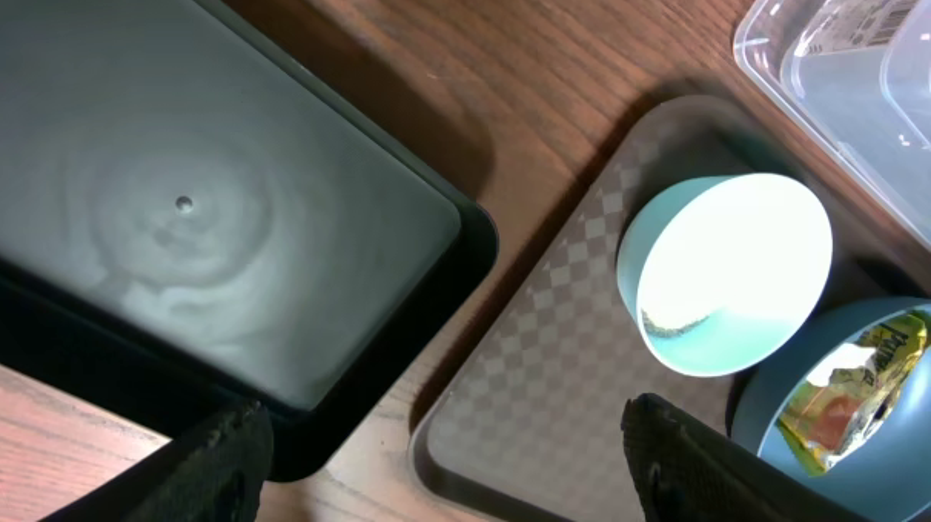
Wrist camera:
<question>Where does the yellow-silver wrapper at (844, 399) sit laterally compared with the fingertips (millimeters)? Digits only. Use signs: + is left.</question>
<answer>-263</answer>
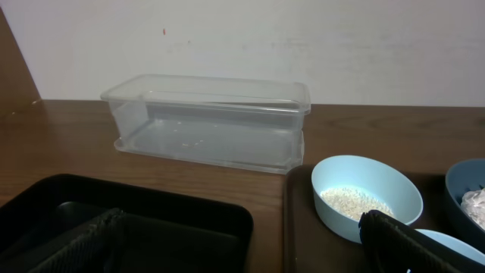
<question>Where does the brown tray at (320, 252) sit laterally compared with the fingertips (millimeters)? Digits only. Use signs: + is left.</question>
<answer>-83</answer>
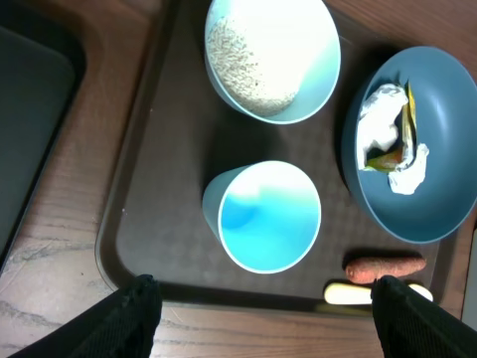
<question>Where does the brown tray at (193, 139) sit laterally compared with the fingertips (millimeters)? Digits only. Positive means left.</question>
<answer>61</answer>
